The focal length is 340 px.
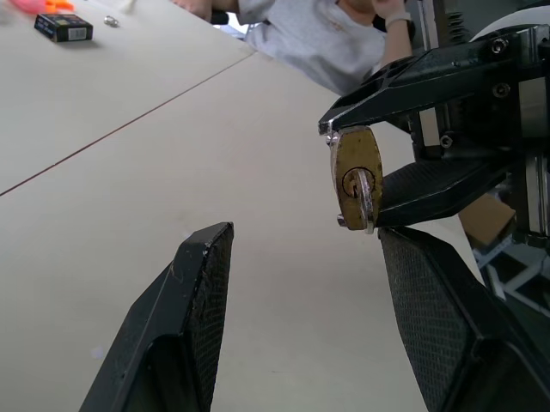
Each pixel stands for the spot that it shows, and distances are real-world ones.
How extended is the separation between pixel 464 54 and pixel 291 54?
0.839 metres

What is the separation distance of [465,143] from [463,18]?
0.047m

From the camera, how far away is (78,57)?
0.344m

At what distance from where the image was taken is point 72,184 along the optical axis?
0.227 meters

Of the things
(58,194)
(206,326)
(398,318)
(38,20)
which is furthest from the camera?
(38,20)

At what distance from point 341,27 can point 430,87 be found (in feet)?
3.160

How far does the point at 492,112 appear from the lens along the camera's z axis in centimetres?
11.0

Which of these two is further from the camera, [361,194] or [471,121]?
[471,121]

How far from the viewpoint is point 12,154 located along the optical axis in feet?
0.732

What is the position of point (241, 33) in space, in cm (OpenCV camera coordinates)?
(-9.1, -48.5, 93.0)

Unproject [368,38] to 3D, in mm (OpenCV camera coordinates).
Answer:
(262, -478, 942)

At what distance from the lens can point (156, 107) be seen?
0.340 m

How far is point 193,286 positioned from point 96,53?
39.4 centimetres

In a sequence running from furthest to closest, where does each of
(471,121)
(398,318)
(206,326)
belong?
(471,121) → (398,318) → (206,326)

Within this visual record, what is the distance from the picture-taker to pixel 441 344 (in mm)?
64

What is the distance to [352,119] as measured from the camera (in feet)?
0.303

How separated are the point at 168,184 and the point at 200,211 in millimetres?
35

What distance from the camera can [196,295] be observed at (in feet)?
0.213

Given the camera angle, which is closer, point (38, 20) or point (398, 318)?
point (398, 318)

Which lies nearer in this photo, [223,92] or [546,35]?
[546,35]

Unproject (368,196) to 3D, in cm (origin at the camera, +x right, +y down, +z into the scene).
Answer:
(2.4, -0.3, 8.9)

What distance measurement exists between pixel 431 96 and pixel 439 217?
0.036 metres

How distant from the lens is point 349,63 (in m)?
0.905
